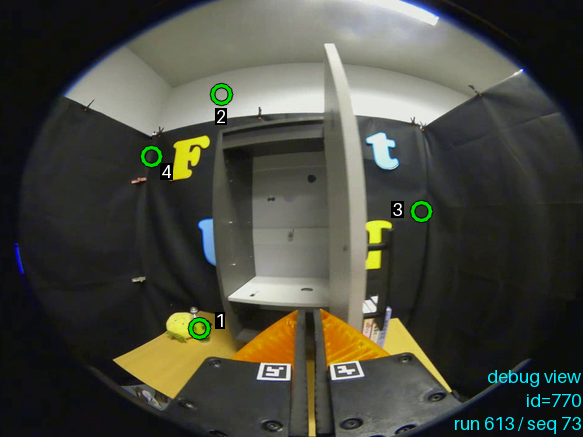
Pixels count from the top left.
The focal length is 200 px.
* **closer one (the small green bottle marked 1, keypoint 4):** the small green bottle marked 1
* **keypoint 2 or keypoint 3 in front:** keypoint 3
